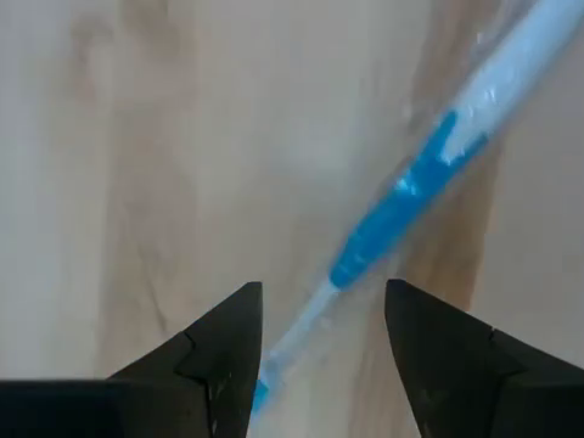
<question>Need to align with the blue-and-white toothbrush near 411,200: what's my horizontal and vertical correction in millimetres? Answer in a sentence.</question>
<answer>To center the blue-and-white toothbrush near 411,200 on the tool axis, the gripper moves 25 millimeters right and 22 millimeters up.</answer>
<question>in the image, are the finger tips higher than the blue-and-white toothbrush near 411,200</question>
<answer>No.</answer>
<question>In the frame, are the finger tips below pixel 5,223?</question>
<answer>Yes.</answer>
